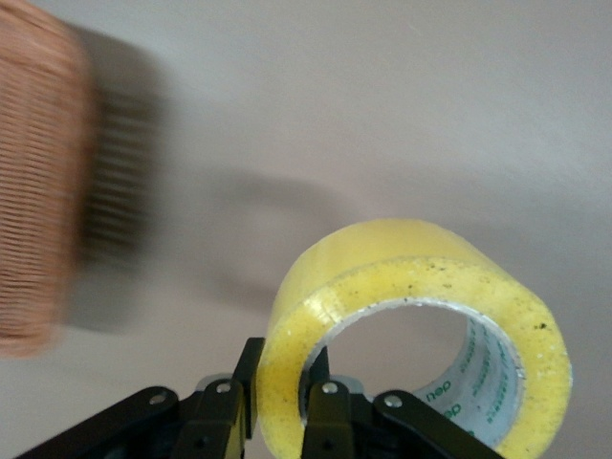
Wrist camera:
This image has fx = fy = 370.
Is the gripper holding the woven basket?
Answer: No, the gripper is holding a roll of tape, not the basket.
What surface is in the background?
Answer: The background is a plain, smooth, light grey surface.
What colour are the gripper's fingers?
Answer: Black
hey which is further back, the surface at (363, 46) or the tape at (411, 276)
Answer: It's the surface at (363, 46).
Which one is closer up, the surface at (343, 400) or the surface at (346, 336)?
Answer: The surface at (343, 400) is closer to the camera.
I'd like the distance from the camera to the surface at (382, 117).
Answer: 10.8 in from the camera.
